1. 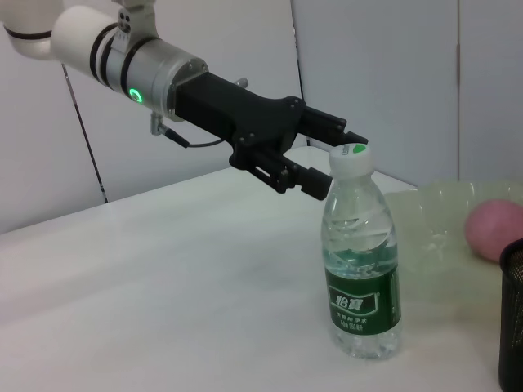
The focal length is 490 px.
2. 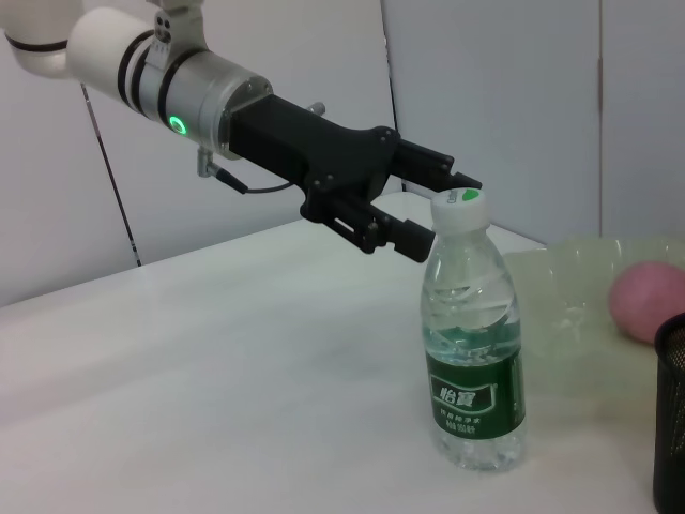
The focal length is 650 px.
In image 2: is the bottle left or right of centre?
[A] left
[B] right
B
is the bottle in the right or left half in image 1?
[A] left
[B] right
B
